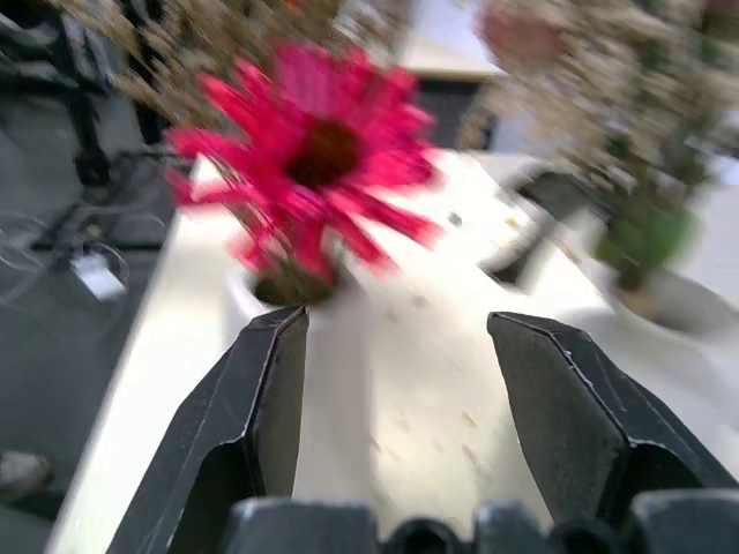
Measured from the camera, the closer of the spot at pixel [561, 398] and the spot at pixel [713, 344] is the spot at pixel [561, 398].
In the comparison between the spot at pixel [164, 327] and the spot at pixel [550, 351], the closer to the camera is the spot at pixel [550, 351].
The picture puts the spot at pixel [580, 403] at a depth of 6.8 cm.
